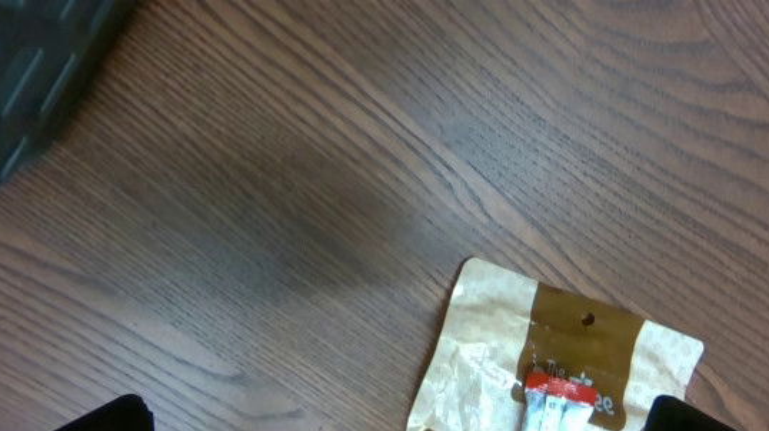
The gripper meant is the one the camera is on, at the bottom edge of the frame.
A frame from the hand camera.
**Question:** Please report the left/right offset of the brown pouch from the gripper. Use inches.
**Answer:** 2.8 inches right

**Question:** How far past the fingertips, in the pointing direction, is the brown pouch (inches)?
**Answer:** 5.4 inches

